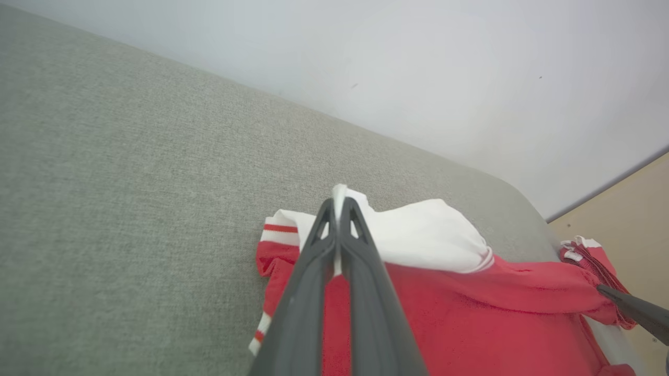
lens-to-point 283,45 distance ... 396mm
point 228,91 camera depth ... 257mm
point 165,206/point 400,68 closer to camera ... point 165,206
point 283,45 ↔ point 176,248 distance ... 376mm
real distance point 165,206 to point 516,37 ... 622mm
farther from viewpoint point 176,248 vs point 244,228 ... point 244,228
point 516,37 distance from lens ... 459mm
